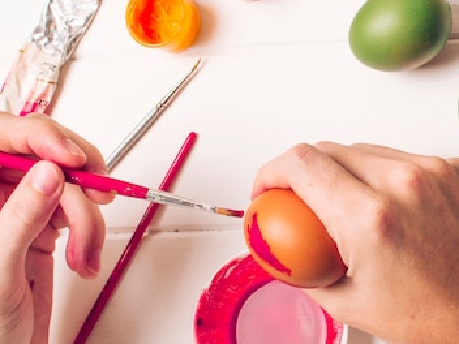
Q: quick q: the brown egg held in hand at column 291, row 241 farther from cam than the crumpled metal paint tube at column 50, row 44?
A: no
Q: At what distance from the camera does the green egg at column 400, row 28 appear in cm?
A: By my estimate, the green egg at column 400, row 28 is 56.8 cm from the camera.
Q: how far is it the crumpled metal paint tube at column 50, row 44 to the green egg at column 400, row 28
Use cm.
A: The distance separating the crumpled metal paint tube at column 50, row 44 and the green egg at column 400, row 28 is roughly 20.6 cm.
Q: How far from the paintbrush at column 149, row 119 is the brown egg held in hand at column 291, row 241 in cm?
A: The real-world distance between the brown egg held in hand at column 291, row 241 and the paintbrush at column 149, row 119 is approximately 14.6 cm.
Q: Guess how far the paintbrush at column 149, row 119 is from the lens. Use cm.
A: Measured from the camera, the paintbrush at column 149, row 119 is 62.3 cm away.
Q: Give the depth of the surface at column 85, row 63 relative to the camera. Use cm.
A: The range from the camera to the surface at column 85, row 63 is 63.8 cm.
Q: what is distance of the surface at column 98, row 14 to the camera
Use cm.
A: Measured from the camera, the surface at column 98, row 14 is 64.0 cm away.
Q: Is distance camera to the surface at column 161, row 116 smaller than 40 cm?
A: no
